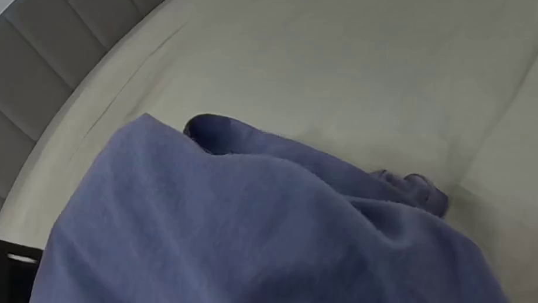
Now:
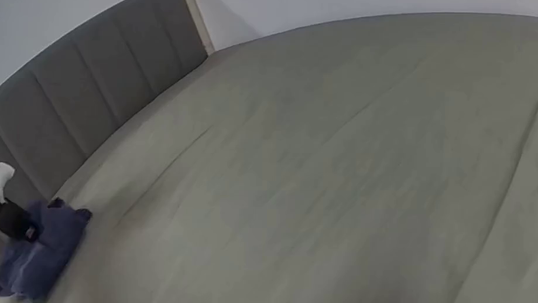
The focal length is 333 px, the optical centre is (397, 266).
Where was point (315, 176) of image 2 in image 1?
[277, 45]
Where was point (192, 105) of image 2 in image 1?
[173, 14]
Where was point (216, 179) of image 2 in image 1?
[172, 74]
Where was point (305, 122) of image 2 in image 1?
out of view
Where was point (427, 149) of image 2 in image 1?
[429, 1]
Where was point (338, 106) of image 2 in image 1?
out of view
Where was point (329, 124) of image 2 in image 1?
out of view
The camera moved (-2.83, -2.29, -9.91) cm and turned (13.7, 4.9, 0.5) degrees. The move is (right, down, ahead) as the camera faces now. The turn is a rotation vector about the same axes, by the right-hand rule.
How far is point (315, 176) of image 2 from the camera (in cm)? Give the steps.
In image 1: (277, 45)
Lens distortion: too large to triangulate
Estimated depth ≈ 34.1 cm
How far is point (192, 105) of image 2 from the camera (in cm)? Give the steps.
In image 1: (173, 14)
Lens distortion: too large to triangulate
Estimated depth ≈ 59.6 cm
